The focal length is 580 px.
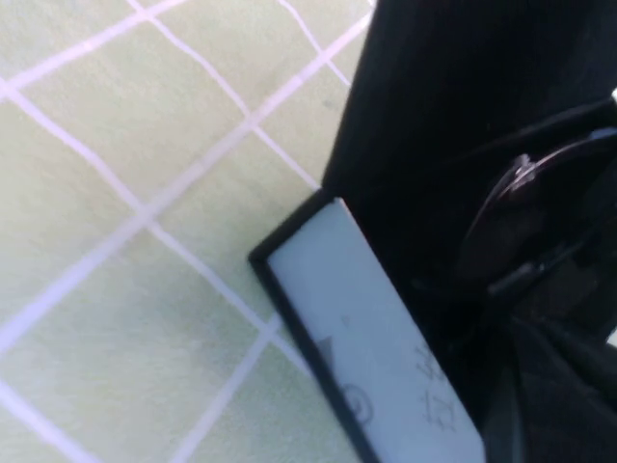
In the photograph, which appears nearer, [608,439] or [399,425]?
[608,439]

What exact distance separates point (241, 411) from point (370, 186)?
0.06m

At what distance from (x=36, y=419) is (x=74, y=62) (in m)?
0.08

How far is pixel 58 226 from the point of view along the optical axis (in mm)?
121

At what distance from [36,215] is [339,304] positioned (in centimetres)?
6.7

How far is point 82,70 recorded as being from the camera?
0.14m

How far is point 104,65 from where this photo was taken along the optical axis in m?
0.14

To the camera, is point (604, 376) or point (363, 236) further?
point (363, 236)

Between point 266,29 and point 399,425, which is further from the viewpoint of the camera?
point 266,29

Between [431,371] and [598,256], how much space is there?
78mm

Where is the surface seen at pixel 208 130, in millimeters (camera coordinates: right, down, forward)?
(-25, -29, 154)

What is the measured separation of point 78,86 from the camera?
13.8 centimetres

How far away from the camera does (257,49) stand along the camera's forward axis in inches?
7.00

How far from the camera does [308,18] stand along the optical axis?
0.652 feet

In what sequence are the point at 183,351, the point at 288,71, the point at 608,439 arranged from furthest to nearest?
the point at 288,71, the point at 183,351, the point at 608,439

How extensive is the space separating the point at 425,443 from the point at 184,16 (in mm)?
129

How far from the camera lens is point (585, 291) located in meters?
0.16

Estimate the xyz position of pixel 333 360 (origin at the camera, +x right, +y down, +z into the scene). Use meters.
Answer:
(0.007, 0.029, 0.138)

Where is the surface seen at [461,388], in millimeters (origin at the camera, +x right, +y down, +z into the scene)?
(32, 30, 120)

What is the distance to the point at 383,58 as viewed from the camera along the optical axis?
0.346 feet

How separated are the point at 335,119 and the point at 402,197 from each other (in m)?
0.05

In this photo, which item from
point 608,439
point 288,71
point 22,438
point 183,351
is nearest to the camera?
point 608,439

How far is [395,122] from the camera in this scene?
0.403 ft
